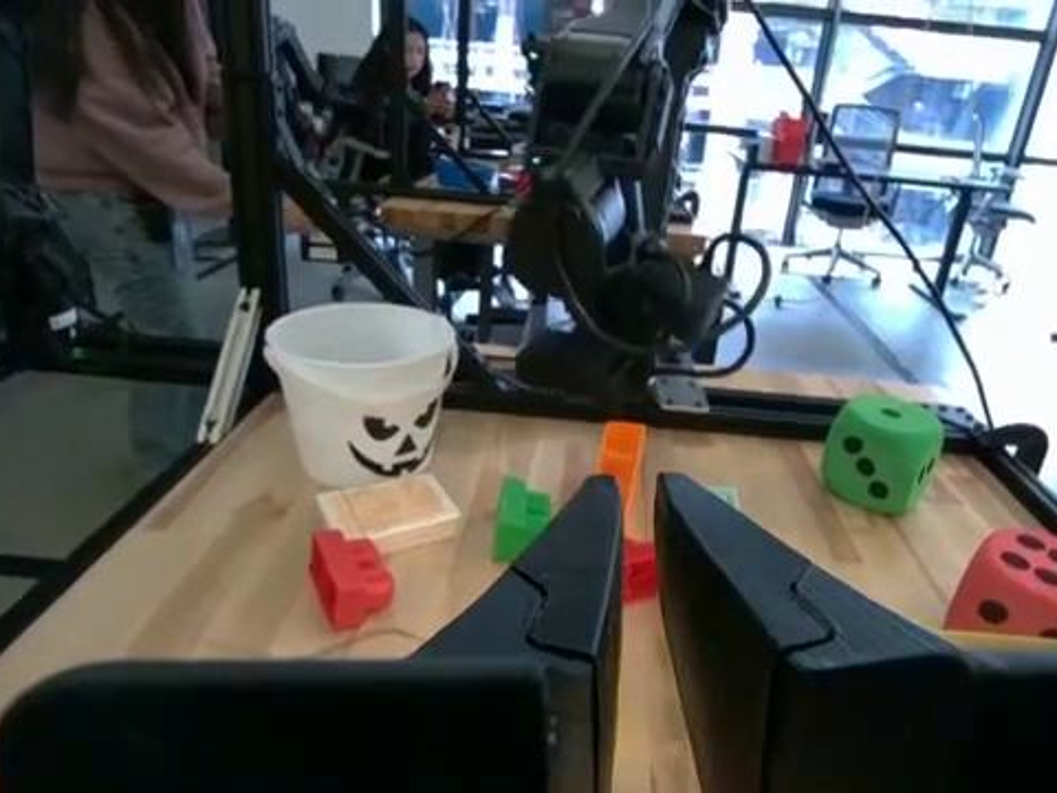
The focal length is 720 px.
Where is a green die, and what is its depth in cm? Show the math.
Pixel: (886, 430)
Edge pixels: (863, 508), (899, 399)
Apparent span = sqrt((899 - 863)^2 + (508 - 399)^2) = 115 px
Physical span ≈ 10.3 cm
Depth = focal length * physical span / apparent span = 720 * 10.3 / 115 = 64.5 cm
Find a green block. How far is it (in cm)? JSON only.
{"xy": [525, 505], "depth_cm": 53.0}
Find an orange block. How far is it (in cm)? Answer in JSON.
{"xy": [622, 441], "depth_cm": 59.2}
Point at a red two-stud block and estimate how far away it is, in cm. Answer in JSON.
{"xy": [353, 582], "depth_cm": 43.4}
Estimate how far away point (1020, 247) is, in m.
4.887
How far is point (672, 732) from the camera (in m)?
0.392
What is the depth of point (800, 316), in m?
4.080
